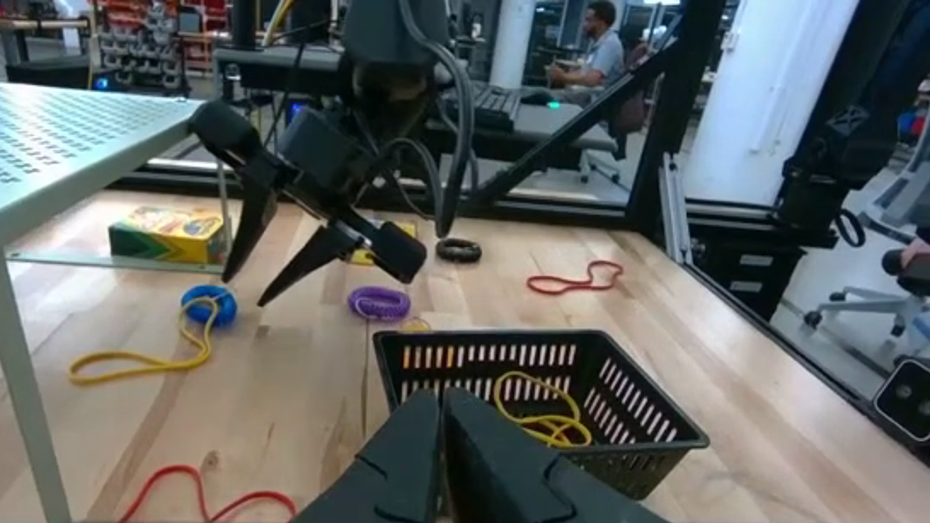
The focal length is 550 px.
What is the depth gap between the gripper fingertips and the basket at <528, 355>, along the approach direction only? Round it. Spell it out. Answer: twenty-three centimetres
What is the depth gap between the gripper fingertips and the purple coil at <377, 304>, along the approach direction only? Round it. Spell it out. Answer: thirty-six centimetres
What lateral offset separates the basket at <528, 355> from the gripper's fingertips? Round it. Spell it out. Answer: right: eight centimetres
